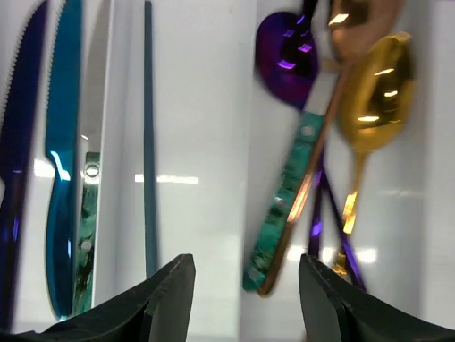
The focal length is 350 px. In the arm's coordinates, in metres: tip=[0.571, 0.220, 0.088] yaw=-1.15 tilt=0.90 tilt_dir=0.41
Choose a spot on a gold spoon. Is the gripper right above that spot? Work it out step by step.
Gold spoon: at (375, 106)
Going straight down, the gripper lands at: (244, 252)
Error right in the picture ≈ 0.077 m
Error up in the picture ≈ 0.085 m
Picture right, in the arm's axes = (cos(yaw), sin(yaw)) = (cos(-1.15), sin(-1.15)) = (0.408, -0.913)
Picture up, in the arm's axes = (-sin(yaw), cos(yaw)) = (0.913, 0.408)
Move = error right × picture right + error up × picture up = 0.077 × (0.408, -0.913) + 0.085 × (0.913, 0.408) = (0.109, -0.036) m
New position = tip + move = (0.571, 0.220) + (0.109, -0.036) = (0.680, 0.184) m
Distance to move = √(0.109² + (-0.036)²) = 0.115 m
Lined up (within 0.02 m)? 0.115 ≥ 0.02, so no
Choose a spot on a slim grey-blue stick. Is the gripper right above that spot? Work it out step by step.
Slim grey-blue stick: at (151, 218)
Going straight down, the gripper lands at: (244, 252)
Error right in the picture ≈ -0.058 m
Error up in the picture ≈ 0.020 m
Picture right, in the arm's axes = (cos(yaw), sin(yaw)) = (cos(-1.15), sin(-1.15)) = (0.408, -0.913)
Picture up, in the arm's axes = (-sin(yaw), cos(yaw)) = (0.913, 0.408)
Move = error right × picture right + error up × picture up = -0.058 × (0.408, -0.913) + 0.020 × (0.913, 0.408) = (-0.005, 0.061) m
New position = tip + move = (0.571, 0.220) + (-0.005, 0.061) = (0.566, 0.281) m
Distance to move = √((-0.005)² + 0.061²) = 0.061 m
Lined up (within 0.02 m)? 0.061 ≥ 0.02, so no
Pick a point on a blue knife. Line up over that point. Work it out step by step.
Blue knife: at (16, 132)
Going straight down, the gripper lands at: (244, 252)
Error right in the picture ≈ -0.142 m
Error up in the picture ≈ 0.076 m
Picture right, in the arm's axes = (cos(yaw), sin(yaw)) = (cos(-1.15), sin(-1.15)) = (0.408, -0.913)
Picture up, in the arm's axes = (-sin(yaw), cos(yaw)) = (0.913, 0.408)
Move = error right × picture right + error up × picture up = -0.142 × (0.408, -0.913) + 0.076 × (0.913, 0.408) = (0.011, 0.161) m
New position = tip + move = (0.571, 0.220) + (0.011, 0.161) = (0.582, 0.381) m
Distance to move = √(0.011² + 0.161²) = 0.161 m
Lined up to begin with (within 0.02 m)? 0.161 ≥ 0.02, so no
